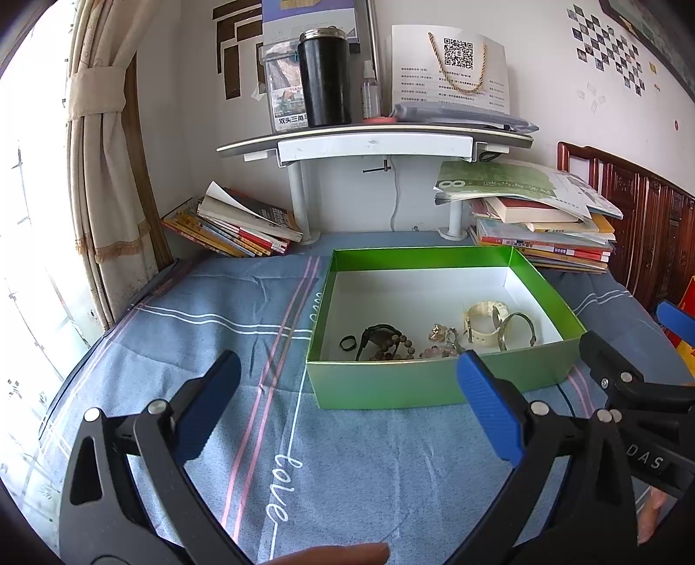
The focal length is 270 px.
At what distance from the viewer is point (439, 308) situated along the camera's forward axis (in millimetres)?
356

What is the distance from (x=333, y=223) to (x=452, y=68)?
0.453m

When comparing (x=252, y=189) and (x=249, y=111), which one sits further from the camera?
(x=252, y=189)

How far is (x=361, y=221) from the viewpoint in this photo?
0.648 meters

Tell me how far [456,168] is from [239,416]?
49.9 centimetres

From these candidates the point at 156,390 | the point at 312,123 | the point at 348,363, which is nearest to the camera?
the point at 348,363

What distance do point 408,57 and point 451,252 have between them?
0.361 metres

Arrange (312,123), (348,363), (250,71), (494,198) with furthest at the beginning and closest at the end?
(250,71) → (494,198) → (312,123) → (348,363)

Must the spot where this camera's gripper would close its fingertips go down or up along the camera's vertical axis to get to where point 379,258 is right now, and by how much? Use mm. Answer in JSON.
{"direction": "up", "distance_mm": 59}

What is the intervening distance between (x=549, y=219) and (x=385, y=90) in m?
0.365

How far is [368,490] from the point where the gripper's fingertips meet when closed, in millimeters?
144

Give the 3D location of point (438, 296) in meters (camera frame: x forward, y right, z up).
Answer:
(0.381, 0.135, -0.030)

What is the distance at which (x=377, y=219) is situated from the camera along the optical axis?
2.108 feet

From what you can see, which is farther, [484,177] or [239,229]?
[239,229]

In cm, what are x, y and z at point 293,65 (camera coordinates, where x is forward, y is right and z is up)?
(33.6, -8.8, 34.8)

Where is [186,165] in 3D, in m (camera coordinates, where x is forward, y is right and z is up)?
(0.570, -0.421, 0.290)

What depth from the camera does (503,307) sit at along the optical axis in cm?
27.8

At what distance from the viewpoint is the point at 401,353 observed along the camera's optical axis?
28.0 cm

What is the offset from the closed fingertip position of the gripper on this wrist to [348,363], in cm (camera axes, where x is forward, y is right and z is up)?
(6.8, 0.1, -3.2)

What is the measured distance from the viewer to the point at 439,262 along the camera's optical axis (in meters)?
0.369

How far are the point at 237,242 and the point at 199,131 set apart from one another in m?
0.339

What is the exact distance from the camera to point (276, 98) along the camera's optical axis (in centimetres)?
37.9

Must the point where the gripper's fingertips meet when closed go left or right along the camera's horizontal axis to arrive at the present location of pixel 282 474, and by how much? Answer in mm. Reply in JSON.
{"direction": "left", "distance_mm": 56}

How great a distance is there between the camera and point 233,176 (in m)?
0.602

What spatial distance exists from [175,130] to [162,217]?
237mm

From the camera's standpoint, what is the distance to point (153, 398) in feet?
0.788

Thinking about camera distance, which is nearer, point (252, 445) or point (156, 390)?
point (252, 445)
